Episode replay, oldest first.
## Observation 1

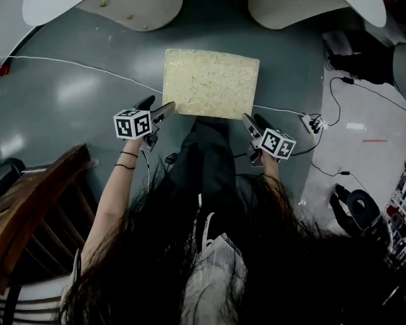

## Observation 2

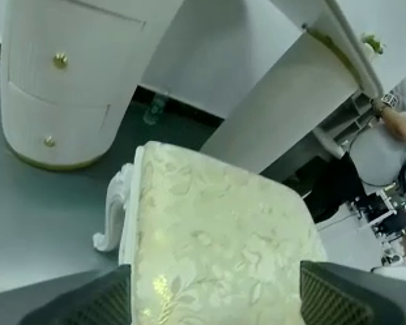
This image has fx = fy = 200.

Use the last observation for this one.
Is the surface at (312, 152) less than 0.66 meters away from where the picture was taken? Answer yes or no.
no
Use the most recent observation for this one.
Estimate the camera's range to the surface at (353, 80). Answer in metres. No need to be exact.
0.49
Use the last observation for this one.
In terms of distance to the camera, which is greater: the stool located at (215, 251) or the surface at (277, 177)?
surface at (277, 177)
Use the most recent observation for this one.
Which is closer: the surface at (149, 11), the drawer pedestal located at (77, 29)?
drawer pedestal located at (77, 29)
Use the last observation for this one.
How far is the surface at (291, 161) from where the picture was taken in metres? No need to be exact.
1.19
